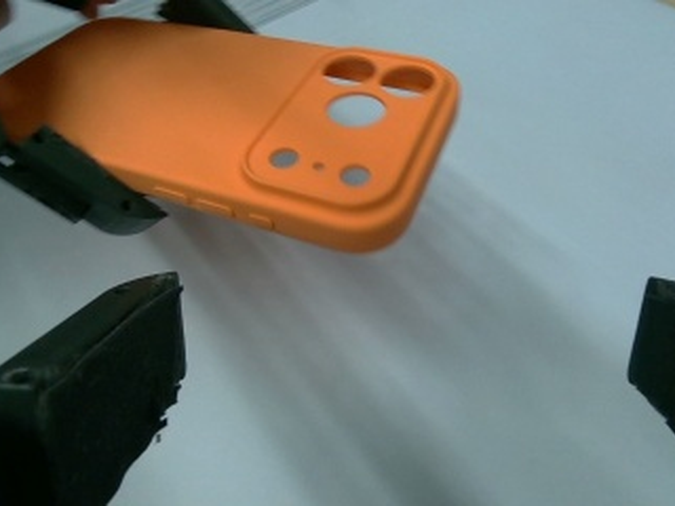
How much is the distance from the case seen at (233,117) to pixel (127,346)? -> 9.3 centimeters.
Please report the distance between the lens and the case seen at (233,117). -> 14.2 centimeters.
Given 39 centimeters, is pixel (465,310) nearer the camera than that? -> Yep.
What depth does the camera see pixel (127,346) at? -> 6.7 centimeters.
